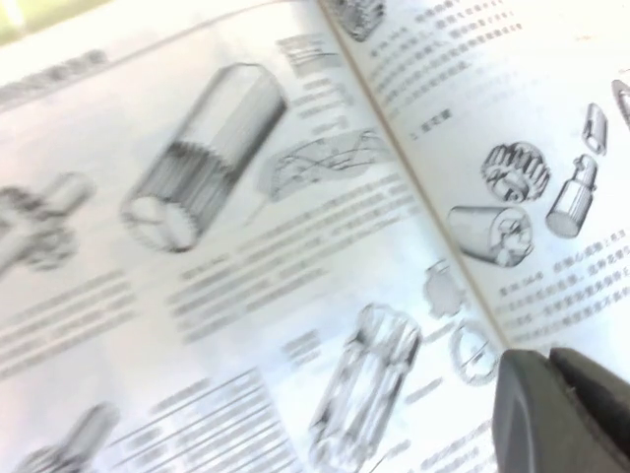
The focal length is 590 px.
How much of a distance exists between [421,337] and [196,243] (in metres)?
0.072

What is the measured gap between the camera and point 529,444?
0.082m

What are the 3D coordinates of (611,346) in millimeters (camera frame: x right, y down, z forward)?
(86, 29, 172)

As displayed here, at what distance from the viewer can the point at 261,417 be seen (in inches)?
6.45

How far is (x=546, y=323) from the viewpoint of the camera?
0.177 metres

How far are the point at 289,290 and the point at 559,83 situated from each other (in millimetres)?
109

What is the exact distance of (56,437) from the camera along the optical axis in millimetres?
154

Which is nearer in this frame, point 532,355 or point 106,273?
point 532,355

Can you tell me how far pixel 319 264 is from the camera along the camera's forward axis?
0.577 ft

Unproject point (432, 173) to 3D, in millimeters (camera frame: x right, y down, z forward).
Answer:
(39, -22, 190)

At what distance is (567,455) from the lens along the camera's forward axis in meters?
0.076

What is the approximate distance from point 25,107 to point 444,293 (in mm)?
137

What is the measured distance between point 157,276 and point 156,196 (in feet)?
0.078

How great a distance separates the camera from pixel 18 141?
0.571ft

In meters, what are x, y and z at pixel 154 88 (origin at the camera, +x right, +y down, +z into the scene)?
(-0.048, -0.048, 0.184)

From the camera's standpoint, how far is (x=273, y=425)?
164 mm

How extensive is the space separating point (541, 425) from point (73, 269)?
0.425ft

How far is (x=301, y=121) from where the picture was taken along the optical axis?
0.188m

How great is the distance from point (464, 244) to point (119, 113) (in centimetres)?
11.3

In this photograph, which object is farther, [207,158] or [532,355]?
[207,158]
